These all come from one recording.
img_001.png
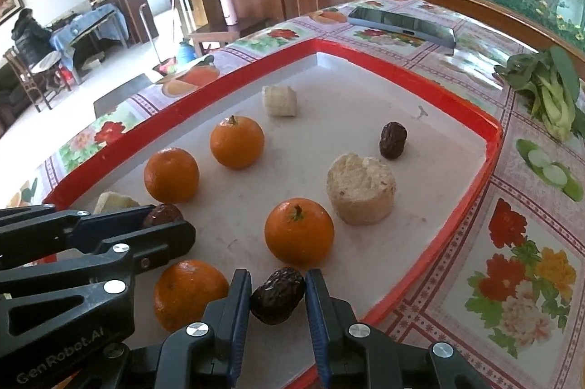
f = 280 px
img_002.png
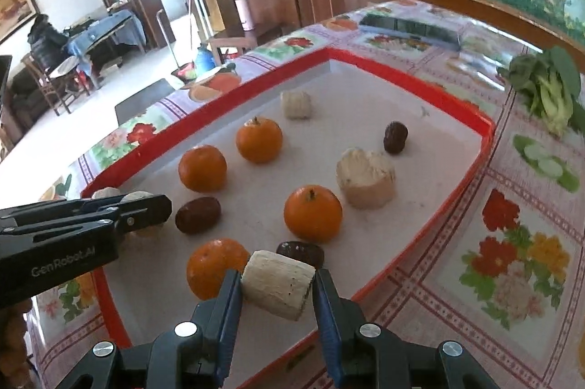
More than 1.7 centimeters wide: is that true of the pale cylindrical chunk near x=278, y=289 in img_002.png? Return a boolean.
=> True
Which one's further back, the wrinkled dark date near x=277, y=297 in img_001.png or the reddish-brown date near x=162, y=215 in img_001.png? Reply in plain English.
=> The reddish-brown date is further.
